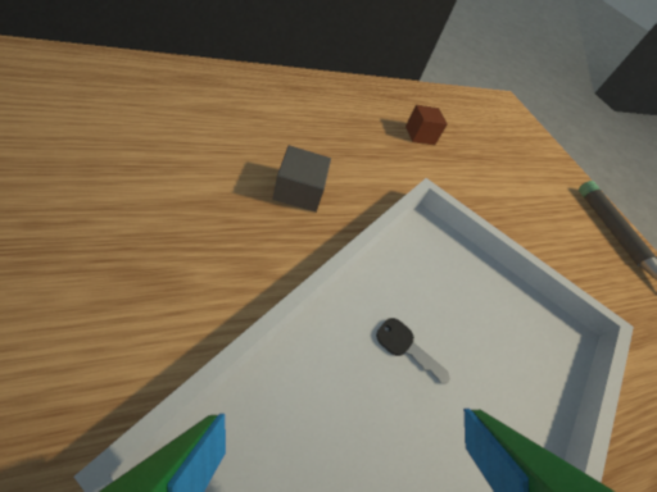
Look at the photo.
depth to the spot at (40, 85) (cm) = 25.7
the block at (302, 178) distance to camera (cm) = 23.2
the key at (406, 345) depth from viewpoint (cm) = 19.9
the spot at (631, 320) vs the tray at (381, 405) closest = tray at (381, 405)
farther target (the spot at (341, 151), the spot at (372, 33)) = spot at (372, 33)
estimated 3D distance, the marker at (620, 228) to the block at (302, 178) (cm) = 27.8
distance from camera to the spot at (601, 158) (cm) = 178.1
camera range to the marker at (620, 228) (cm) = 31.3
